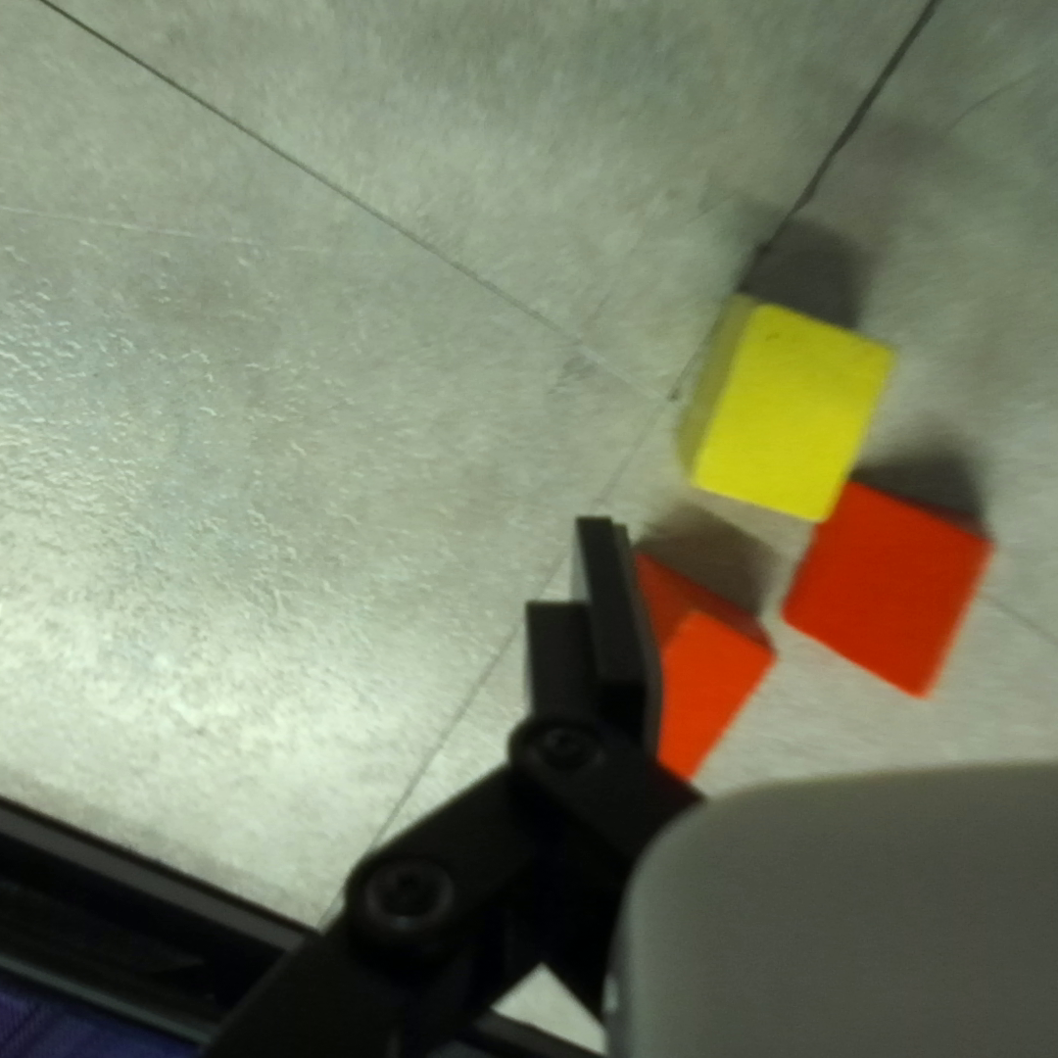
Prompt: Does the red cube seen at <890, 587> have a width smaller than 3 inches? Return JSON.
Response: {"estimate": true}

Prompt: Up or down in the image: which way must the orange-red block seen at <708, 665> move to reach the yellow cube seen at <796, 416>? Return JSON.
Response: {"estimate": "up"}

Prompt: In the photo, is the orange-red block seen at <708, 665> right or left of the red cube seen at <890, 587>? Return JSON.
Response: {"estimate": "left"}

Prompt: State which way the yellow cube seen at <796, 416> must move sideways for it to be horizontally centred in the photo. Return JSON.
Response: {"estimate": "left"}

Prompt: On the screen, to get to the yellow cube seen at <796, 416>, which vertical direction does the red cube seen at <890, 587> need to take? Return JSON.
Response: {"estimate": "up"}

